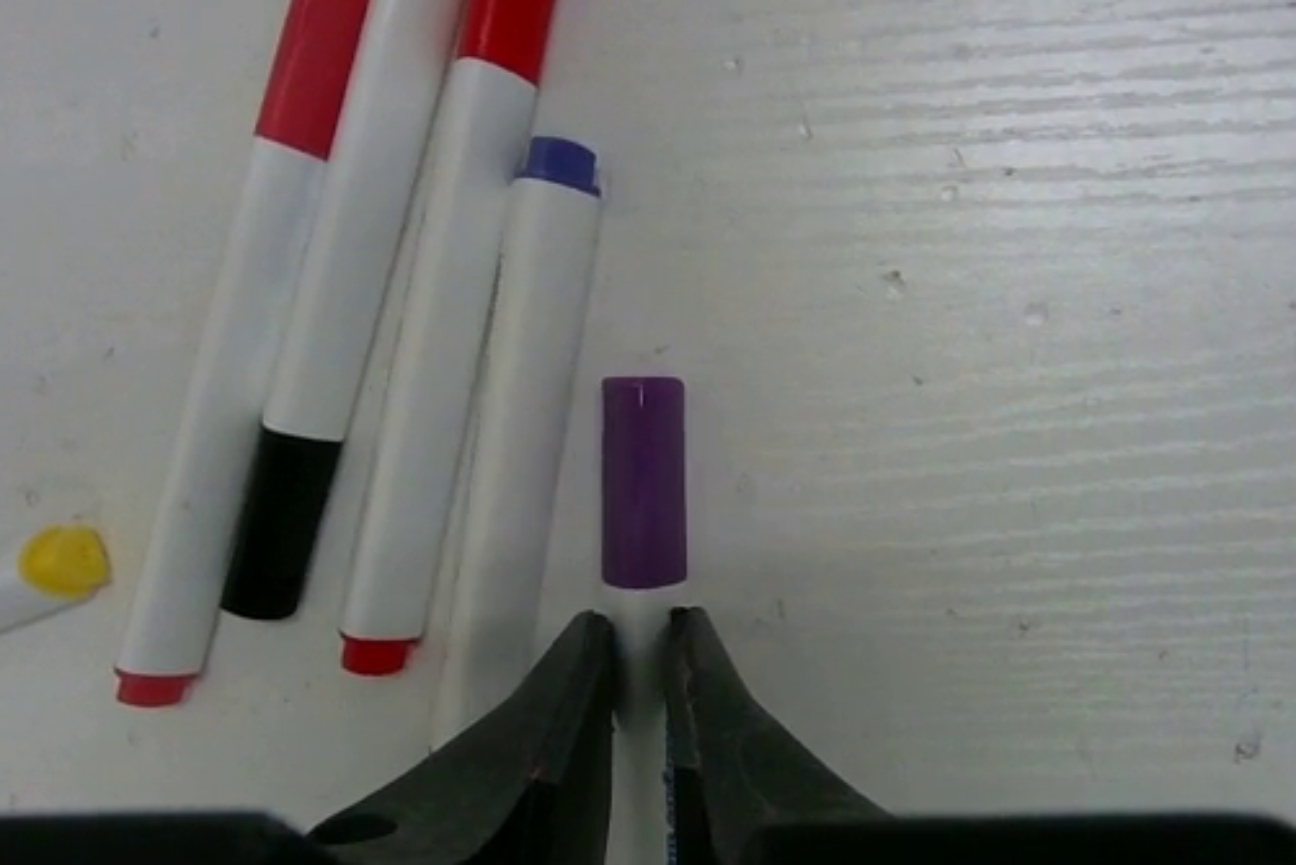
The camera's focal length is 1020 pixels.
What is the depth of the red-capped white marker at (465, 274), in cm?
14.7
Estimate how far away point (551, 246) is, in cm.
14.8
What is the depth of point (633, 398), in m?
0.150
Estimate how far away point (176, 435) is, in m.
0.167
